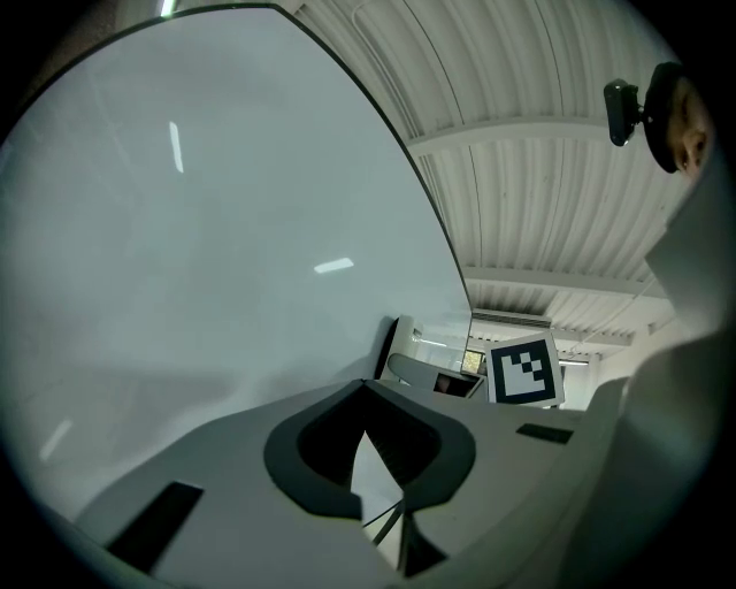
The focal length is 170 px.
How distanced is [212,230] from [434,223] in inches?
18.19

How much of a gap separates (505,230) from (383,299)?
2071 mm

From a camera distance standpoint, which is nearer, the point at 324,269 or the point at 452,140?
the point at 324,269

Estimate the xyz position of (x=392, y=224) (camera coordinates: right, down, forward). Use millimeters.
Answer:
(50, -110, 290)

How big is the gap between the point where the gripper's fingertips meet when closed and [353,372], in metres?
0.14

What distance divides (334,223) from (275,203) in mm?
73

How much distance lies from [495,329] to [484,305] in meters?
0.51

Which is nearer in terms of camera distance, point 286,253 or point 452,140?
point 286,253

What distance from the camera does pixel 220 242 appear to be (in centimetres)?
11.9

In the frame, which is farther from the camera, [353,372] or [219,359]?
[353,372]

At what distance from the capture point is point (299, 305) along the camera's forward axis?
175 mm

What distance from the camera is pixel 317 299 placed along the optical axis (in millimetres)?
191

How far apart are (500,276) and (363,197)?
252.5 centimetres

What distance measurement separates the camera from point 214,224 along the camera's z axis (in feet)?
0.37

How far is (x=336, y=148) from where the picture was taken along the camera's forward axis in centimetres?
19.8

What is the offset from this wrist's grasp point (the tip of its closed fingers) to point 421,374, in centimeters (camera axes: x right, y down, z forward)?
(6.1, 5.0, 8.1)

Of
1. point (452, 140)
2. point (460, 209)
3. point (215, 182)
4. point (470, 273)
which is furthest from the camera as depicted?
point (470, 273)

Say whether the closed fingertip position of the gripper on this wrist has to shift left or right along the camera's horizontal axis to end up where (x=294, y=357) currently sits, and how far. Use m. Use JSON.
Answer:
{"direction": "left", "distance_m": 0.080}

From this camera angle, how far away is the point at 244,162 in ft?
0.40

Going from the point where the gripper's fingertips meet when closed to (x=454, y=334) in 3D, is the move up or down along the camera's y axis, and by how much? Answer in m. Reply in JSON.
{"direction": "down", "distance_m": 0.116}

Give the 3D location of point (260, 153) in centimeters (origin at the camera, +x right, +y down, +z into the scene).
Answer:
(-10.2, -13.4, 13.2)

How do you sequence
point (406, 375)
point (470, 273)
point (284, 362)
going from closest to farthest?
point (284, 362) → point (406, 375) → point (470, 273)

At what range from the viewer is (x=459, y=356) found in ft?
2.19

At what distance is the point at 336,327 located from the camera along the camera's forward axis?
20.9 centimetres

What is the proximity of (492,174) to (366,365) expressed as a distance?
1.79 m

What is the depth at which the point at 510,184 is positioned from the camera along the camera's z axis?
44.20 inches

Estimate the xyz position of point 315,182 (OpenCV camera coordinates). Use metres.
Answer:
(-0.056, -0.123, 0.181)
